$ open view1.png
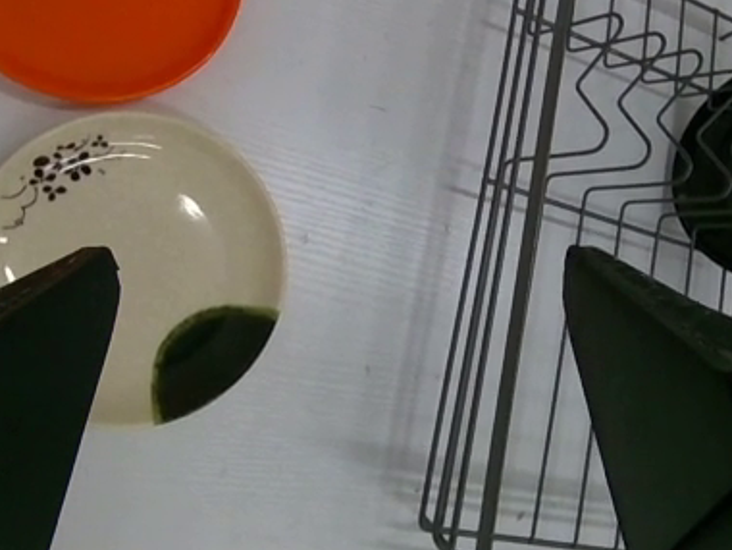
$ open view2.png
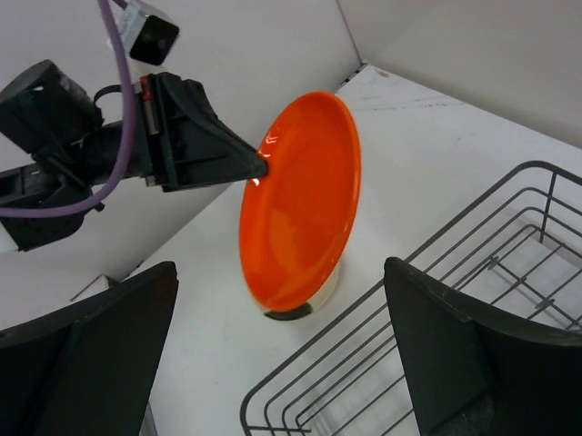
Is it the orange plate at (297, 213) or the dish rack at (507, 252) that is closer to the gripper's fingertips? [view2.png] orange plate
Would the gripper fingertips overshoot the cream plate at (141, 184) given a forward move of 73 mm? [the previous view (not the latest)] No.
